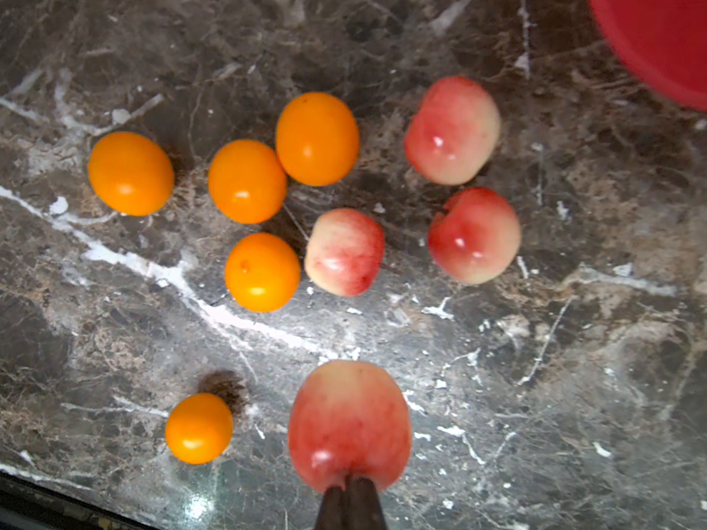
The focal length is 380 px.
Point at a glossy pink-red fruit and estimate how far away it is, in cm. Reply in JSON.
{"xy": [349, 425], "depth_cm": 9.4}
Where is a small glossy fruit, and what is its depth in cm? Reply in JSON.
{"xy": [476, 237], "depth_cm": 14.0}
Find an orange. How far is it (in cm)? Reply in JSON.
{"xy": [129, 167], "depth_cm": 15.7}
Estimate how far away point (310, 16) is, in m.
0.158
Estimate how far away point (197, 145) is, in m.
0.179
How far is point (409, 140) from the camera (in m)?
0.141
